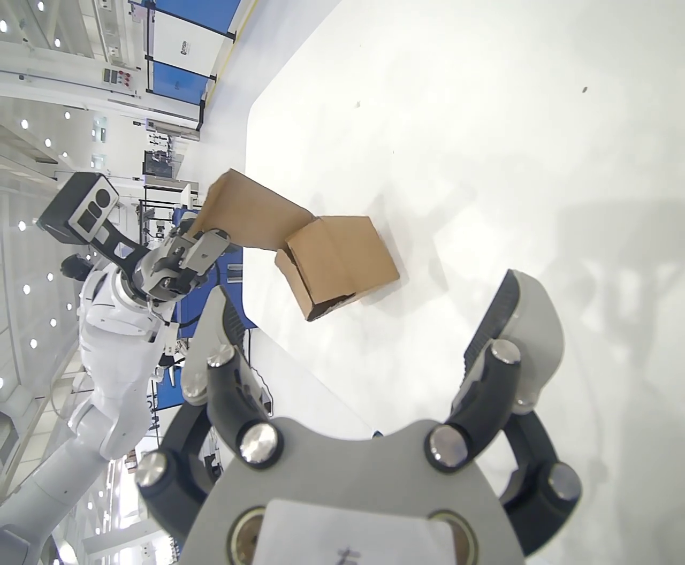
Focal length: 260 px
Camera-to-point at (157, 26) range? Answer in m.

3.296 meters

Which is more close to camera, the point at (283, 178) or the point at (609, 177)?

The point at (609, 177)

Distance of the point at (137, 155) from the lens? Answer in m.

4.930 meters

